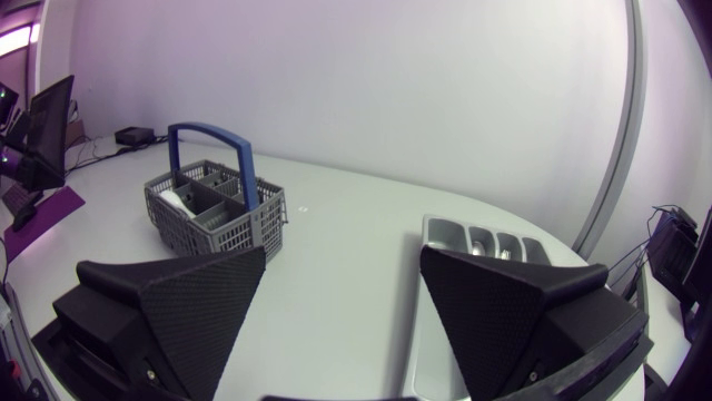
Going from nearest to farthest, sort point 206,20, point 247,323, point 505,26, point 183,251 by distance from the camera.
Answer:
point 247,323, point 183,251, point 505,26, point 206,20

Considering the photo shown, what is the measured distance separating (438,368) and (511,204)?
65.8 centimetres

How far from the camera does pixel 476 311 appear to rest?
0.202 ft

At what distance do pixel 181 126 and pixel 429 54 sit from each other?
617 mm

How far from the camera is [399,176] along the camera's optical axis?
2.529 feet

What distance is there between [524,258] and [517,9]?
0.665 m

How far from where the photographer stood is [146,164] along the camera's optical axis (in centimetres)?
68.1

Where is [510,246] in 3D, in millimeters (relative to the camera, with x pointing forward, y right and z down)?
(432, 338, 121)

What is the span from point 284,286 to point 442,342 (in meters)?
0.243

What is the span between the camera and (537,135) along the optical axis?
59.8 centimetres

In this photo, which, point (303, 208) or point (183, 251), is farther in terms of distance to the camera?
point (303, 208)

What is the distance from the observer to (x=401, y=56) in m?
0.618

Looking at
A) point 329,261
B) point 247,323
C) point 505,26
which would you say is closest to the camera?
point 247,323

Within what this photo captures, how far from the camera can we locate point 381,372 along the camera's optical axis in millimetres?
240

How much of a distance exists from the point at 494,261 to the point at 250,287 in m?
0.085

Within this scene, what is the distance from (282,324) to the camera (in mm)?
291

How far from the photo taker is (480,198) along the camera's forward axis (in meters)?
0.732

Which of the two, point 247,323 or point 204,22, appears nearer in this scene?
point 247,323

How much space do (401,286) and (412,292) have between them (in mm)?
21

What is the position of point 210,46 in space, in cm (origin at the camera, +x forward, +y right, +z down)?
(72.2, -49.3, -51.6)

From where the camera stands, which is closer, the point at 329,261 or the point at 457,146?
the point at 329,261

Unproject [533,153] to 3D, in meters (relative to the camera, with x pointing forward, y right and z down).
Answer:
(0.624, 0.582, -0.107)

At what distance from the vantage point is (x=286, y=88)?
736 mm
